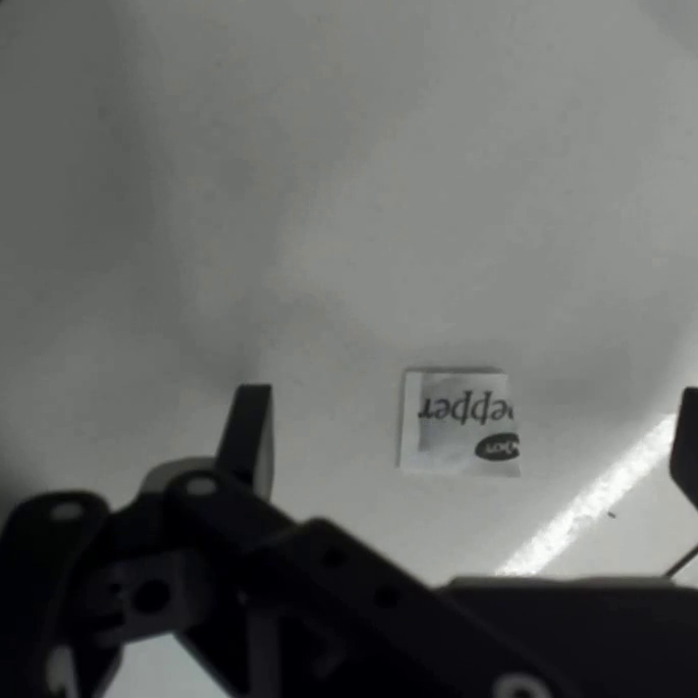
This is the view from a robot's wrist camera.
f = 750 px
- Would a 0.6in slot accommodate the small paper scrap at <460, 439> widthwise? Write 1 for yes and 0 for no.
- 0
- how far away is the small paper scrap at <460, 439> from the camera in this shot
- 0.176m
